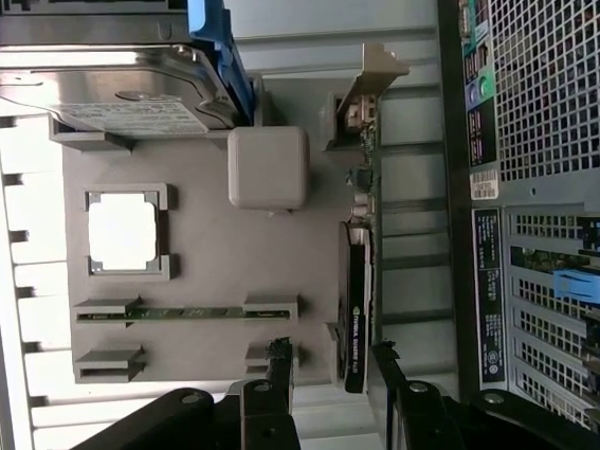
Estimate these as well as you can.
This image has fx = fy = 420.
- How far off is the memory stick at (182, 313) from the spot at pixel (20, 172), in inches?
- I get 6.1 inches.
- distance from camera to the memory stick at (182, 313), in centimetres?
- Its depth is about 27.2 centimetres.
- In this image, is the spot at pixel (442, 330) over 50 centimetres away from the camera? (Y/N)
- N.
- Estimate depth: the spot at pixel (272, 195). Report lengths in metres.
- It's about 0.148 metres away.
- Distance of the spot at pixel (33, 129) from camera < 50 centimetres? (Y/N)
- Y.
